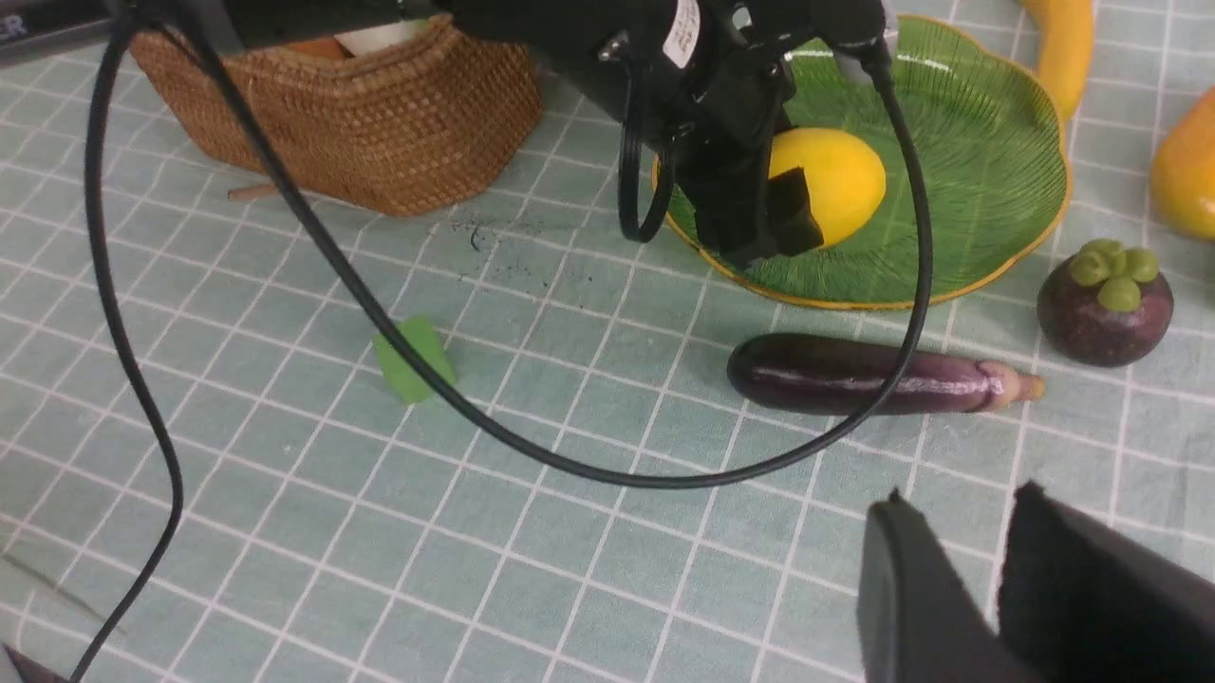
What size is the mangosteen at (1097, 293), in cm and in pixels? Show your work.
Physical span: about 6.2 cm
Edge pixels: (1069, 258), (1146, 354)
Apparent span = sqrt((1146 - 1069)^2 + (354 - 258)^2) = 123 px
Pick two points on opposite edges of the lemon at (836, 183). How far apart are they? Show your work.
Physical span: about 6.3 cm
Edge pixels: (795, 129), (866, 221)
Apparent span = sqrt((866 - 795)^2 + (221 - 129)^2) = 116 px
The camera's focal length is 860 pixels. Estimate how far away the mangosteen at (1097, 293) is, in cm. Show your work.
Distance = focal length * physical span / apparent span = 860 * 6.2 / 123 = 43.3 cm
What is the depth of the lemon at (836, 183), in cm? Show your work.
Distance = focal length * physical span / apparent span = 860 * 6.3 / 116 = 46.7 cm
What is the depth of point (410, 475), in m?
0.503
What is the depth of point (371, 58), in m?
0.501
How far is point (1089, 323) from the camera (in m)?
0.449
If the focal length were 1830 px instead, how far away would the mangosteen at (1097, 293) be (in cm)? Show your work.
Distance = focal length * physical span / apparent span = 1830 * 6.2 / 123 = 92.2 cm
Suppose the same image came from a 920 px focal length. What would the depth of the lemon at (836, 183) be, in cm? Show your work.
Distance = focal length * physical span / apparent span = 920 * 6.3 / 116 = 50.0 cm
